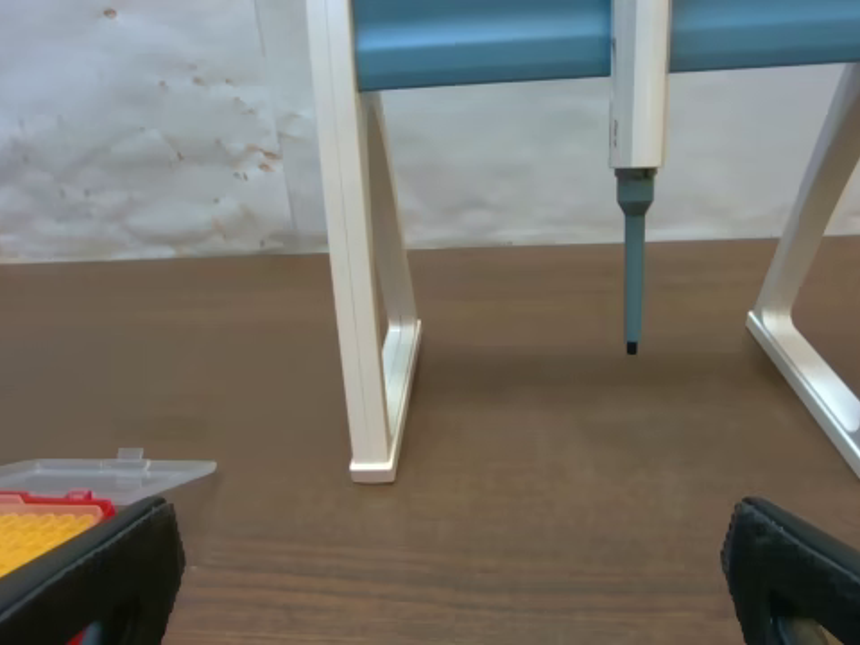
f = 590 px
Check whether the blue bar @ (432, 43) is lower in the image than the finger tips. no
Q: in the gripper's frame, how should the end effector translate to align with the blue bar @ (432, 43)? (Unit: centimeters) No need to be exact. 1 left, 6 up
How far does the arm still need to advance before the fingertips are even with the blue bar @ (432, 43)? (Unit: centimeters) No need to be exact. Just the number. 23
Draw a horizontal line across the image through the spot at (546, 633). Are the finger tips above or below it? above
